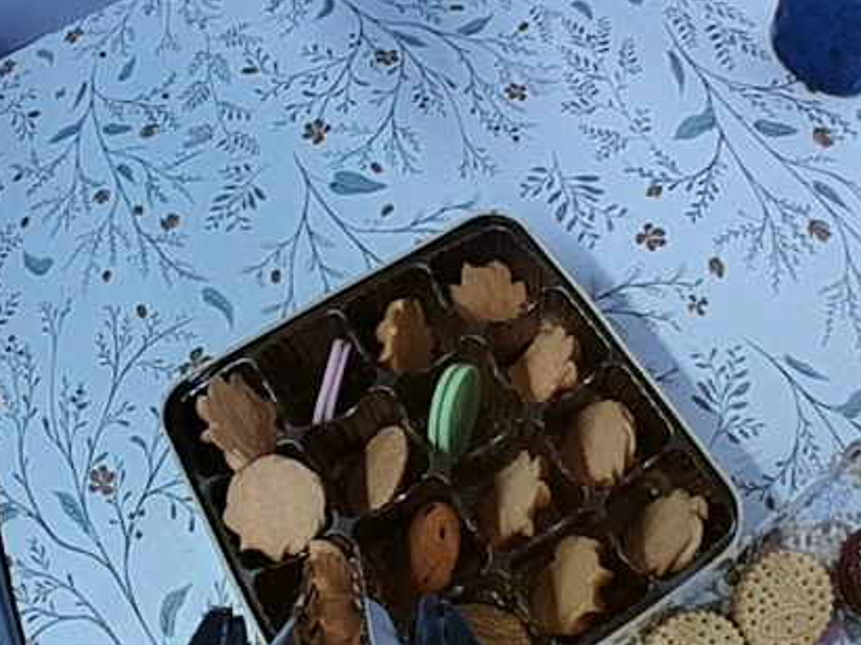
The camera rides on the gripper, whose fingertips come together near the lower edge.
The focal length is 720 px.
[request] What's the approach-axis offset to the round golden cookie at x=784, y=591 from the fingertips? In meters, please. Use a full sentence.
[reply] The fingertips would draw level with the round golden cookie at x=784, y=591 after a forward move of 0.093 m.
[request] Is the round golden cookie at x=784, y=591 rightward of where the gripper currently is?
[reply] Yes.
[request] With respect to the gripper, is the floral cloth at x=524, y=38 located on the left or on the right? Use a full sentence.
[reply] Aligning the TCP with the floral cloth at x=524, y=38 requires a shift to the right.
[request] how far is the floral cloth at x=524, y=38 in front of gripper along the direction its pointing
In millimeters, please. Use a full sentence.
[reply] Counting only the direction the gripper points, the floral cloth at x=524, y=38 is ahead of the jaw tips by 405 mm.
